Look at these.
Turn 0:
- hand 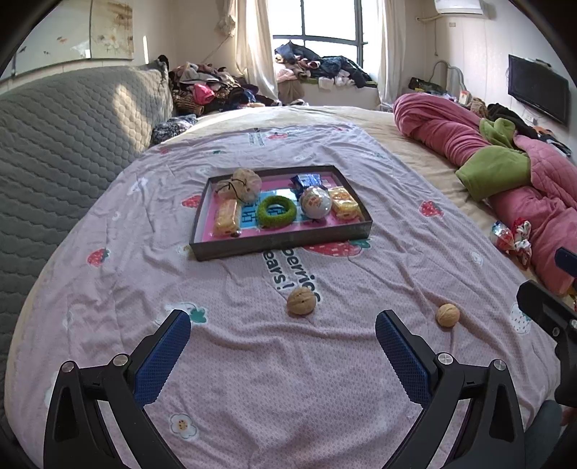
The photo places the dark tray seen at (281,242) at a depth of 349 mm.
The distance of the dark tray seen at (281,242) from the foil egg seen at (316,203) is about 90 mm.
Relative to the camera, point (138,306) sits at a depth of 264 mm.
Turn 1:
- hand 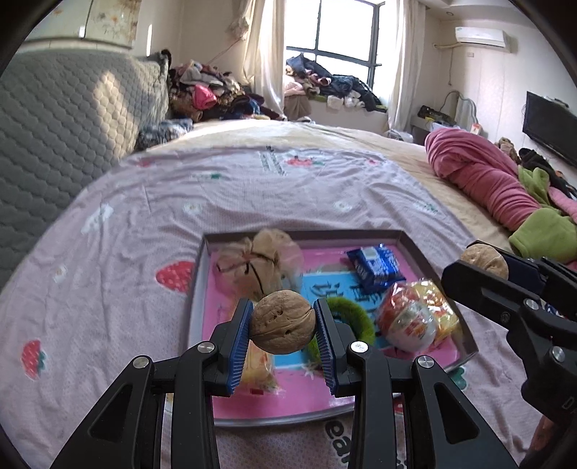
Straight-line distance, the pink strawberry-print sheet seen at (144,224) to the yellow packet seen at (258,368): 305 mm.
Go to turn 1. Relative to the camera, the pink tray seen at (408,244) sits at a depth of 309 mm.
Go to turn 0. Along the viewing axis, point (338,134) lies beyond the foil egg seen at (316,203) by 394 mm.
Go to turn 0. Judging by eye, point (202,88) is 1344 mm from the camera.
